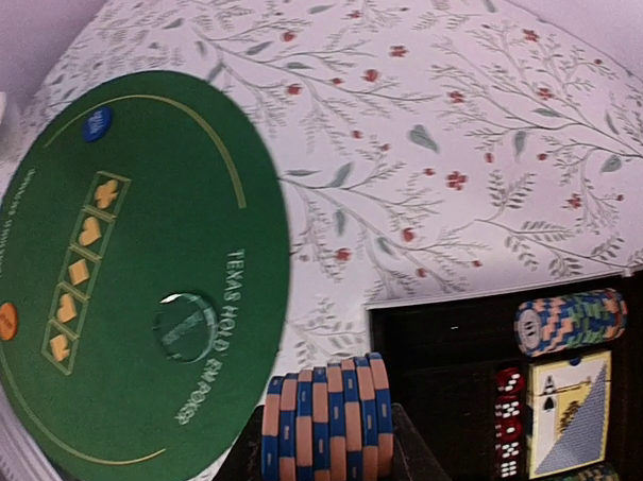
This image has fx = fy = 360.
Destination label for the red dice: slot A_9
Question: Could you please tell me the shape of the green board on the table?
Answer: Rounded, like a circle or oval

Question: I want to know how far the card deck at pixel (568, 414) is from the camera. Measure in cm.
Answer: 19.7 centimeters

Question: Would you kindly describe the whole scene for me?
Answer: A green Texas Hold'em poker board with a few discs on it lies on a white floral tablecloth. To the right is a black case with red dice, a deck of cards and more poker chips. The gripper at the bottom is holding a row of striped chips.

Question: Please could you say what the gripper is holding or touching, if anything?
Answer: The gripper is holding a row of blue and orange striped poker chips.

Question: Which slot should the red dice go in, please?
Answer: Slot A_9

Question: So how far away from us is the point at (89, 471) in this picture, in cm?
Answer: 28.5 centimeters

